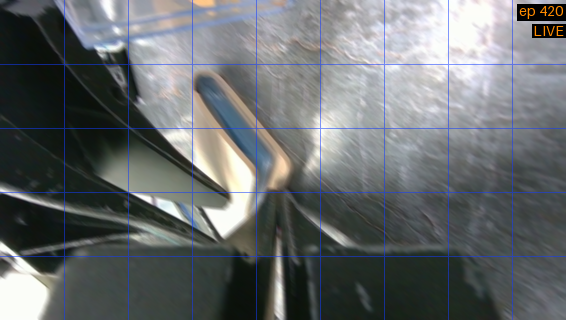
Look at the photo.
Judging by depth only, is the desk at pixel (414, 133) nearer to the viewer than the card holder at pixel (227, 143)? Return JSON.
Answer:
{"estimate": true}
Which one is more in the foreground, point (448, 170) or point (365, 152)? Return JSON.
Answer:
{"estimate": "point (448, 170)"}
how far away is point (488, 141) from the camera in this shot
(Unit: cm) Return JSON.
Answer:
{"estimate_cm": 6.3}
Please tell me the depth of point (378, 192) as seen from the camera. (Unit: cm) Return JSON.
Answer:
{"estimate_cm": 9.7}
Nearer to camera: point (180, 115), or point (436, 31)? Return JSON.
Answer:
{"estimate": "point (436, 31)"}
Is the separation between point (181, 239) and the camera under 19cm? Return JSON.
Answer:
{"estimate": true}
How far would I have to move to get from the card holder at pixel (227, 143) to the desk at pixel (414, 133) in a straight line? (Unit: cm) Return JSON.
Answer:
{"estimate_cm": 9.1}
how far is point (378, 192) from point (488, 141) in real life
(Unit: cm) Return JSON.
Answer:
{"estimate_cm": 3.9}
